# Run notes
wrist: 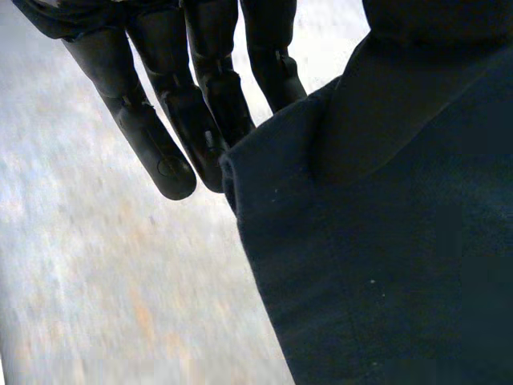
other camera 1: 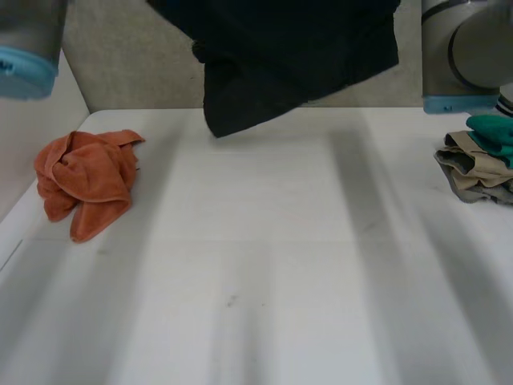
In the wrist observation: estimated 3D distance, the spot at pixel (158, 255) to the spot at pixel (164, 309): 3.8 inches
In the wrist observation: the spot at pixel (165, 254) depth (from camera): 23.0 inches
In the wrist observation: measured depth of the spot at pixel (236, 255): 22.9 inches
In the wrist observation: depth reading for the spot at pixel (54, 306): 21.6 inches
